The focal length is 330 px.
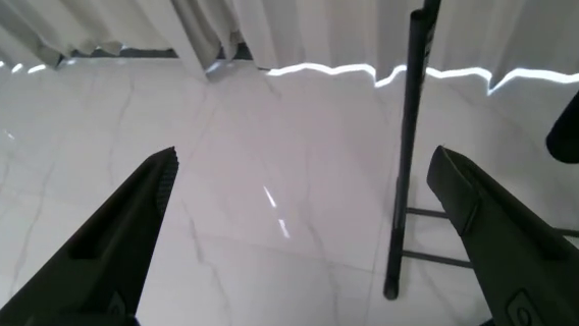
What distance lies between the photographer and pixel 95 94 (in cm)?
177.2

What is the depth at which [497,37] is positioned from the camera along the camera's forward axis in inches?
45.72

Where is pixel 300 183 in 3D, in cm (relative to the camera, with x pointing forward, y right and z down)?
(119.5, 3.9, 7.6)

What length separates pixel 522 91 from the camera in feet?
4.032

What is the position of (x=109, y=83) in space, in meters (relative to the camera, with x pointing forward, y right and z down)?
(1.801, -1.004, -0.448)

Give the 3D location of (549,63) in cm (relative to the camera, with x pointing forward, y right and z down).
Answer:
(119.7, 92.6, -35.4)

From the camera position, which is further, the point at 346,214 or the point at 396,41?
the point at 396,41

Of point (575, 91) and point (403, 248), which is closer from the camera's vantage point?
point (403, 248)

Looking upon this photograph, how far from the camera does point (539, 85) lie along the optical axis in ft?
4.028

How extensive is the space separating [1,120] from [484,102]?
2449 mm

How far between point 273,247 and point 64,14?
161.7 centimetres

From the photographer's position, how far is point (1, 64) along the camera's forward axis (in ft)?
6.999

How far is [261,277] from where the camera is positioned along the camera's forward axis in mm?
1025

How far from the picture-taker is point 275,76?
1.543 metres

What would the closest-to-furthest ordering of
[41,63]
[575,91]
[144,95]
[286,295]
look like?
[286,295] → [575,91] → [144,95] → [41,63]

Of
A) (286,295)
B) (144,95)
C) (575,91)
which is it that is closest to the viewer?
(286,295)

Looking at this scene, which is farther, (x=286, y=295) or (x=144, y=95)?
(x=144, y=95)

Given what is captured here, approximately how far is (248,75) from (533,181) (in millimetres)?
1195

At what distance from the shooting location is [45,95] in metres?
1.867

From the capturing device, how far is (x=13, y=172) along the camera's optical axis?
1555 millimetres

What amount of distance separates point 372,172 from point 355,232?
233mm

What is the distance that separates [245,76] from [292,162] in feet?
1.879

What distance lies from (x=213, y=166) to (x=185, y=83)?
58.5 centimetres
